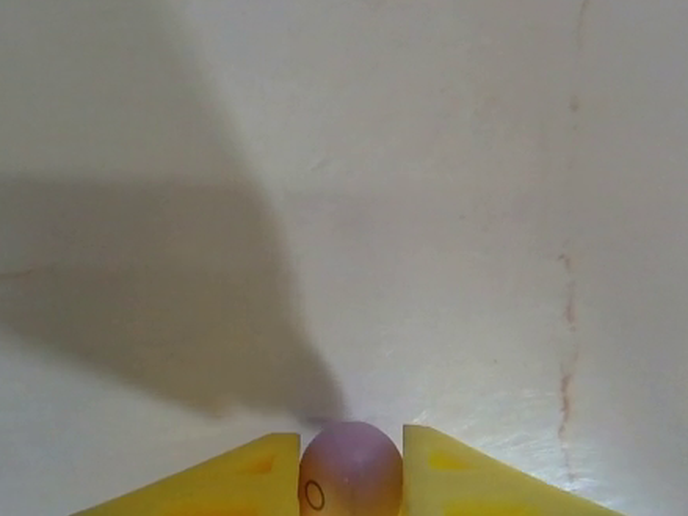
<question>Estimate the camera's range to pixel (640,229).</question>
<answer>Approx. 10.1 cm</answer>
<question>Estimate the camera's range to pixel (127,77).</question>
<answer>Approx. 7.3 cm</answer>
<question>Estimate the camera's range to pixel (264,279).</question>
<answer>Approx. 8.7 cm</answer>
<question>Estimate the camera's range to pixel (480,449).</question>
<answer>Approx. 11.1 cm</answer>
